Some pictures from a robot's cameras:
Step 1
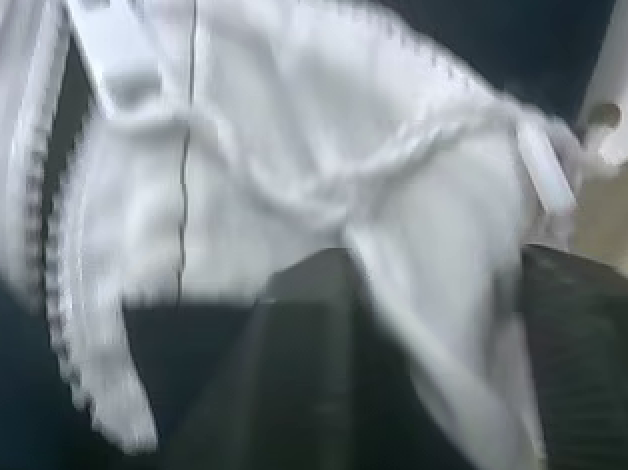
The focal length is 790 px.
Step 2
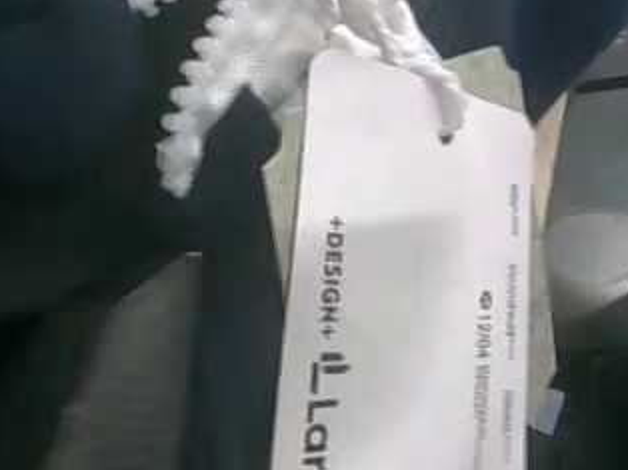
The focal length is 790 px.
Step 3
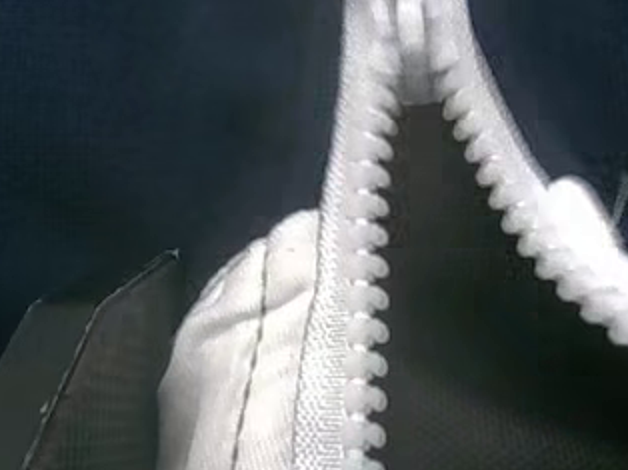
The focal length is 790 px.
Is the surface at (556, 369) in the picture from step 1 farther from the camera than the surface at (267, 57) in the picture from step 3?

no

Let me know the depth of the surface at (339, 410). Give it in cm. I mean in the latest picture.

approximately 8.2 cm

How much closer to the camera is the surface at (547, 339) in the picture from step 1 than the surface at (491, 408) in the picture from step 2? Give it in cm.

4.5 cm

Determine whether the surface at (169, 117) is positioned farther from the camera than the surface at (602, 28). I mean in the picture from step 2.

no

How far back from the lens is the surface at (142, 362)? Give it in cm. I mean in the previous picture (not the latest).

approximately 7.9 cm

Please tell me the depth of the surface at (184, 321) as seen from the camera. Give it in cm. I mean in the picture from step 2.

approximately 9.3 cm

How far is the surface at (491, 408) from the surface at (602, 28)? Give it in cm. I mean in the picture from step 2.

approximately 10.9 cm

